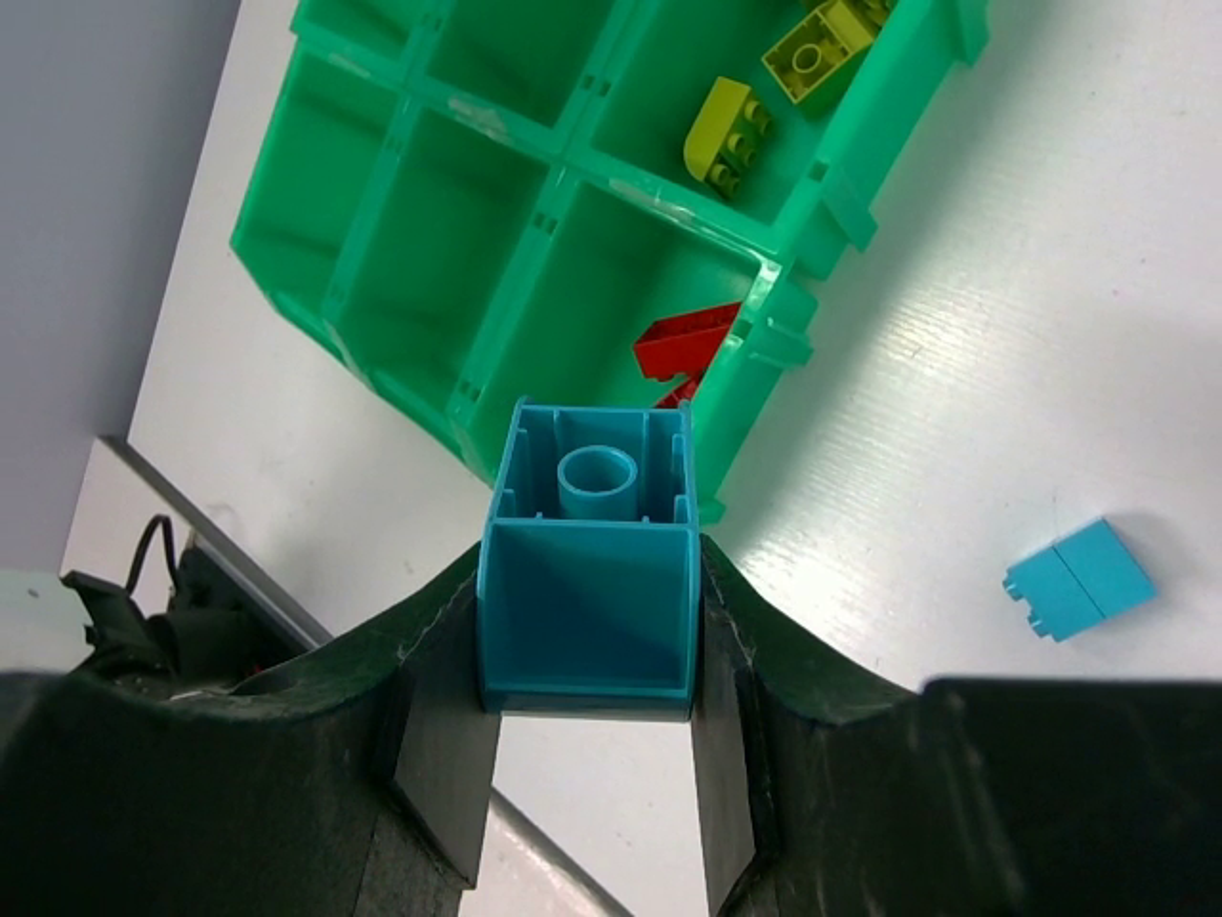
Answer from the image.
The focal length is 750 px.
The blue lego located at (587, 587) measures 0.034 m across.
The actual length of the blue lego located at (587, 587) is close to 0.057 m.
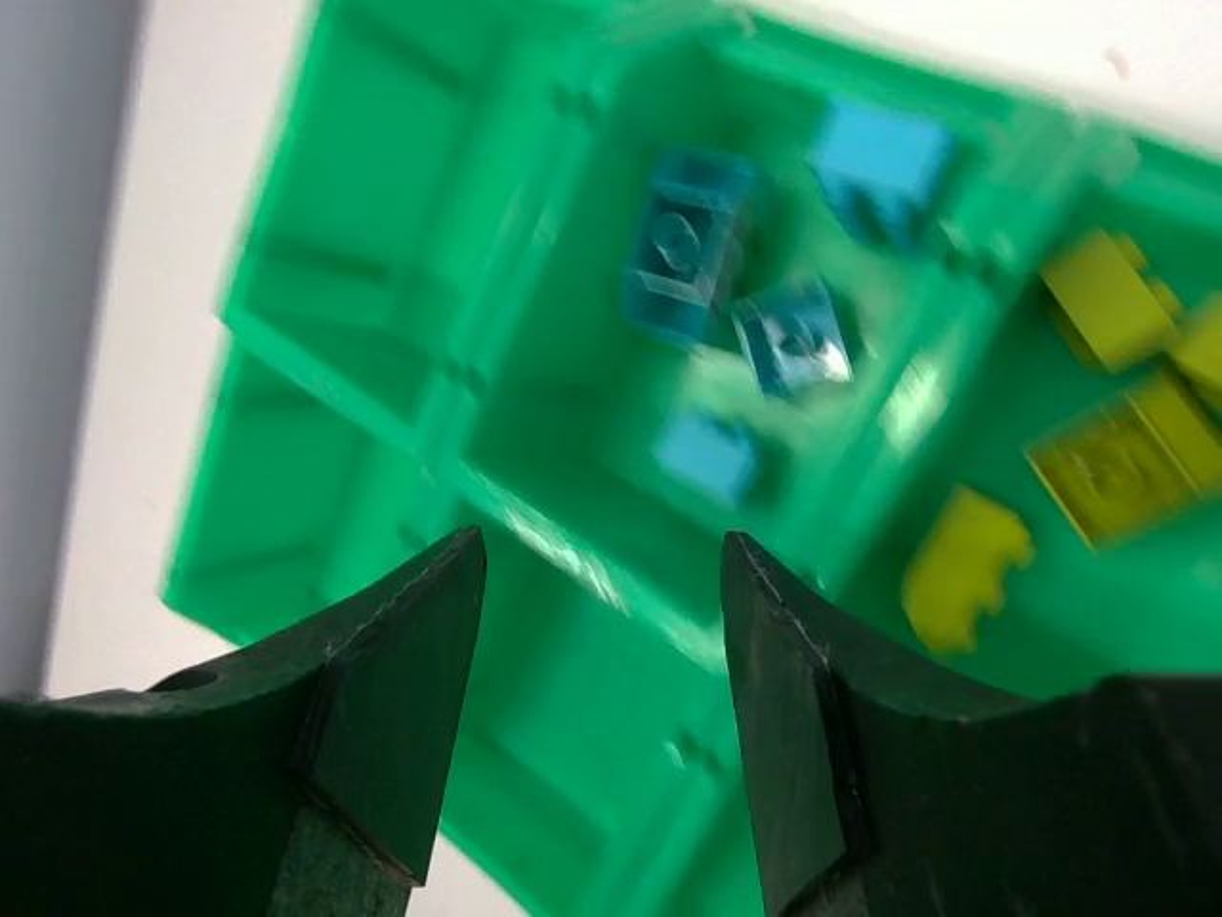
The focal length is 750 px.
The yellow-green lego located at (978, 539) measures 0.027 m across.
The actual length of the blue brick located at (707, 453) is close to 0.035 m.
